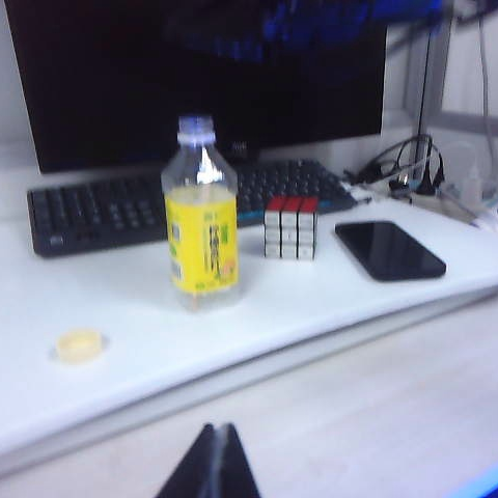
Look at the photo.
The lateral offset of the bottle located at (198, 178) from the gripper fingertips is 51 millimeters to the left.
The fingertips would draw even with the bottle located at (198, 178) after a forward move of 305 millimeters.
